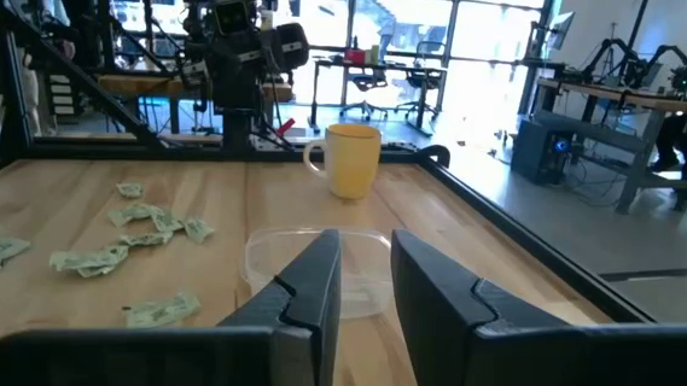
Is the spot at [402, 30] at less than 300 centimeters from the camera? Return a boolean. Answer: False
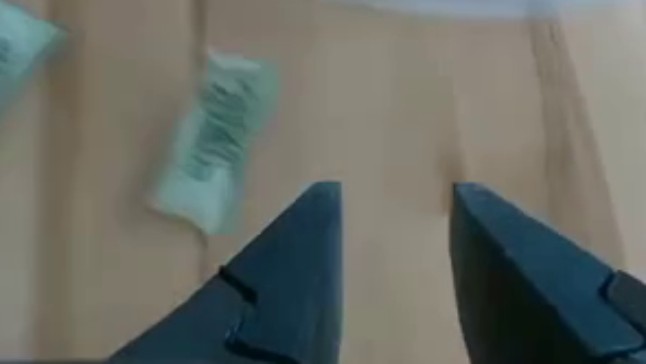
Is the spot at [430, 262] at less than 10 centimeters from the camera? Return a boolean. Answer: False
